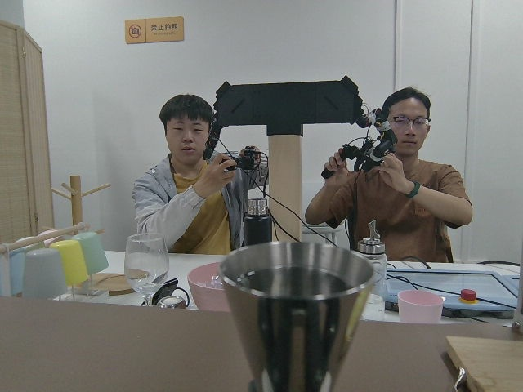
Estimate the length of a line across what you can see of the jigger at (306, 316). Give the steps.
Physical size ≈ 6.6 cm
Edges: (233, 316), (359, 316)
Apparent size = 359 − 233 = 126 px
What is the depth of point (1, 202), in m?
1.636
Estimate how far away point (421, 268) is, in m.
1.076
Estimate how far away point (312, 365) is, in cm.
18.0
